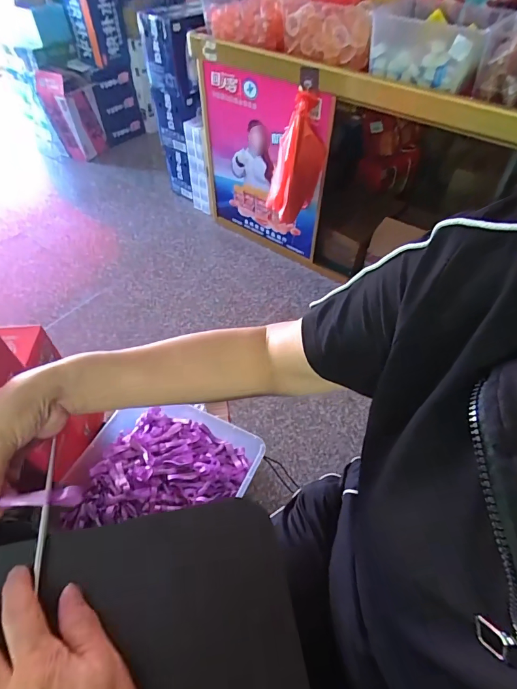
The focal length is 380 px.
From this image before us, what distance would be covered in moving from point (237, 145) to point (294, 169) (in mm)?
376

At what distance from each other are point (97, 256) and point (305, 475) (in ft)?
4.768

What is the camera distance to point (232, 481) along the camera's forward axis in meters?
0.693

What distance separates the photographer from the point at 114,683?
0.208 metres

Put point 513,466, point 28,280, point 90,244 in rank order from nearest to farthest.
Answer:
point 513,466, point 28,280, point 90,244

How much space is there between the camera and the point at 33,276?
1.689 m

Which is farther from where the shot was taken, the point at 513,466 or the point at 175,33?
the point at 175,33

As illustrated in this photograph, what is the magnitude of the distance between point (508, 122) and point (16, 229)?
6.976 ft

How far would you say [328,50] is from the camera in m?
1.184

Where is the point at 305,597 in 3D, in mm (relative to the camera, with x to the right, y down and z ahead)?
(51, 273, 406)

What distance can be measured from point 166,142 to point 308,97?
3.161 feet

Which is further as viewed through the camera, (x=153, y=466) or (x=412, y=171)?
(x=412, y=171)

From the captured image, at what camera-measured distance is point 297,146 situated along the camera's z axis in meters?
1.302

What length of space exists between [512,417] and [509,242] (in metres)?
0.086

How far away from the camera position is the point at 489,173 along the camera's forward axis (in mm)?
1720

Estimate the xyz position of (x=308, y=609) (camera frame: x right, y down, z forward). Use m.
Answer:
(0.053, 0.283, 0.404)

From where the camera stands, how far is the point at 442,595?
0.741 ft

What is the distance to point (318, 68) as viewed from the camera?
1.144m

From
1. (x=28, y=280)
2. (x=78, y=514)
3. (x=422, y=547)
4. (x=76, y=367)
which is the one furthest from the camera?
(x=28, y=280)

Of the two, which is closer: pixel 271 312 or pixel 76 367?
pixel 76 367

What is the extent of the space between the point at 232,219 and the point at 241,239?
10.5 centimetres

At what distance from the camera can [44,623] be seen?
8.92 inches

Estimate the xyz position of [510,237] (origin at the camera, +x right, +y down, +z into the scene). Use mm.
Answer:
(125, -53, 187)
